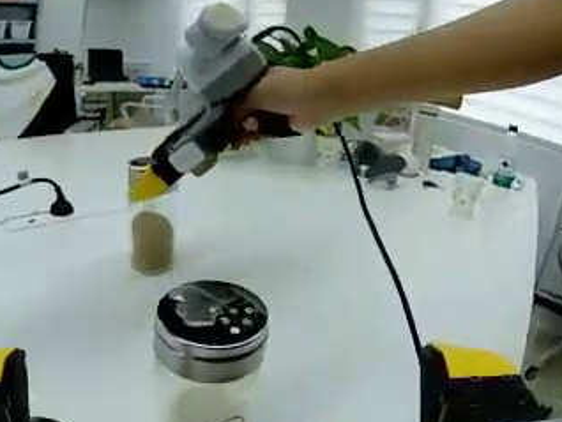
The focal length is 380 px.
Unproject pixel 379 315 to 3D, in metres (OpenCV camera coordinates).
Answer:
(0.111, 0.116, 0.395)

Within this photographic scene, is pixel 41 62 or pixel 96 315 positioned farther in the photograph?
pixel 41 62

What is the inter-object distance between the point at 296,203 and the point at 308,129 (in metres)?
0.382

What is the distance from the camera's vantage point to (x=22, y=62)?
914 mm

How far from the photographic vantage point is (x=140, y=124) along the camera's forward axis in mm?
2503

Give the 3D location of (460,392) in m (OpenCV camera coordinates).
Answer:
(0.049, 0.048, 0.082)

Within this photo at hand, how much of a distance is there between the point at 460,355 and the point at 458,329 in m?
0.333

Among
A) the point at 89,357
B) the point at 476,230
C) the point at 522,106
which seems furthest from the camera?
the point at 522,106

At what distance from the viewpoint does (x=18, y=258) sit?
35.6 cm

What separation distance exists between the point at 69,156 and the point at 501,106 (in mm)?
2313

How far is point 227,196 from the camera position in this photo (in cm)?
67.5

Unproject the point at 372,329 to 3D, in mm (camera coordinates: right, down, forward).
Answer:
(97, 123, 367)

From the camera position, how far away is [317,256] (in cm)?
50.7

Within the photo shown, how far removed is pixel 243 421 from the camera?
0.178 metres

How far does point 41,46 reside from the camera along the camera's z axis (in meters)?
3.828

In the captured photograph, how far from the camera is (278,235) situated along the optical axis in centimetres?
55.6

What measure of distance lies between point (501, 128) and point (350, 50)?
1.646 metres

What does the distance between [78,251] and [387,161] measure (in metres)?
0.730

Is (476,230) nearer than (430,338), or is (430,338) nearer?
(430,338)

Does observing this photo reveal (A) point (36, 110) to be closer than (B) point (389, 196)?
No

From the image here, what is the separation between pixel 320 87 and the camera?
291 mm

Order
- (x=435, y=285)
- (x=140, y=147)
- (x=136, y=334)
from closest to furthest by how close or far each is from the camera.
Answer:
(x=136, y=334), (x=435, y=285), (x=140, y=147)

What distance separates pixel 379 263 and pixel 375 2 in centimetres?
252.3
